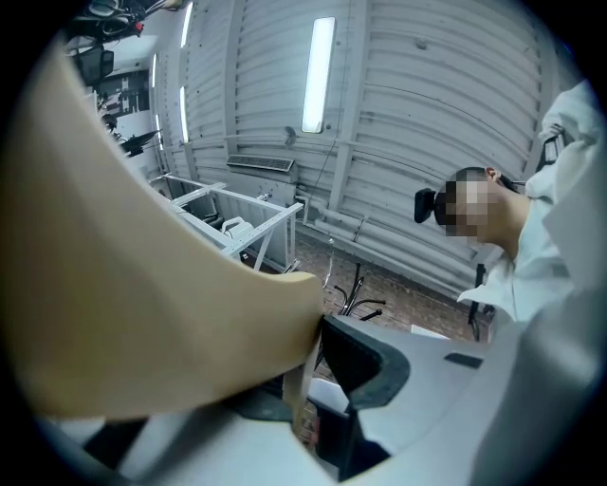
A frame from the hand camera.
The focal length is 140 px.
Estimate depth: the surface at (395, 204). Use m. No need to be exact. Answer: 1.4 metres
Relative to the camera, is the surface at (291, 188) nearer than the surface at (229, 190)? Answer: yes
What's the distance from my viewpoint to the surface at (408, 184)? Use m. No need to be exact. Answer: 1.2 metres
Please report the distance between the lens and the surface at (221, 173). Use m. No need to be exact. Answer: 2.6 metres
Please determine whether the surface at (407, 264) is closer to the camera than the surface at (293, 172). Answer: yes
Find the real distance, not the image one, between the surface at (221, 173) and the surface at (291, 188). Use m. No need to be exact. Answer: 2.1 metres
